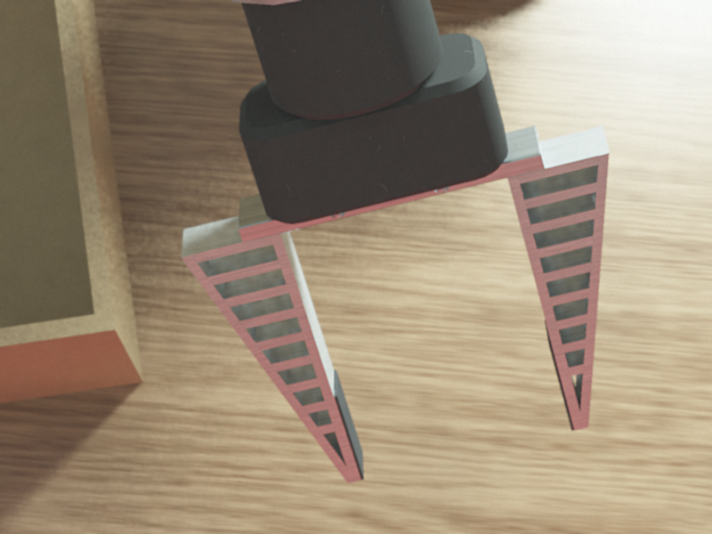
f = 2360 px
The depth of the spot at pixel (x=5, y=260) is 111.1 cm.
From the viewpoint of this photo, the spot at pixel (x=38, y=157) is 112.2 cm away.
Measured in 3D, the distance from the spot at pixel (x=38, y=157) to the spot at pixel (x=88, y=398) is 11.9 cm.
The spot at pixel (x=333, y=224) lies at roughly 111.6 cm from the camera.
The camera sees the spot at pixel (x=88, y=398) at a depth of 109.8 cm.
